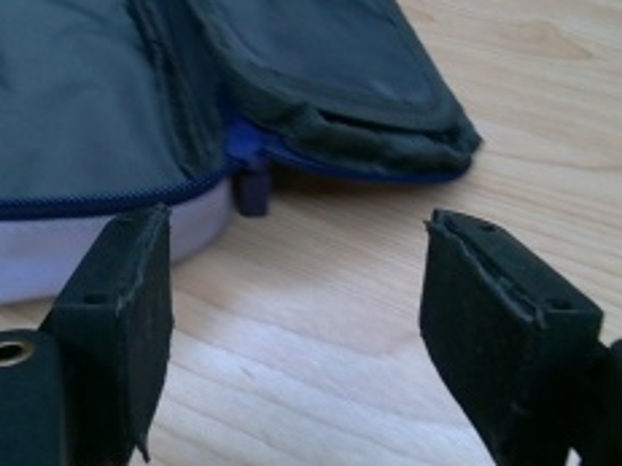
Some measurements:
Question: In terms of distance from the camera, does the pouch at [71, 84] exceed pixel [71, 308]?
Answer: Yes.

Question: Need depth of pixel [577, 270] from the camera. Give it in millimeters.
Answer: 194 millimeters.

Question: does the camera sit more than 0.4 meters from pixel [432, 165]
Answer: No.

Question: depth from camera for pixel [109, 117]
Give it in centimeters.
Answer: 20.1 centimeters.

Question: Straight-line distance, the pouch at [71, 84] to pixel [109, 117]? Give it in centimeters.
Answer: 2.3 centimeters.

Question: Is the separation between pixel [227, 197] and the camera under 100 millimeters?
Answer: No.

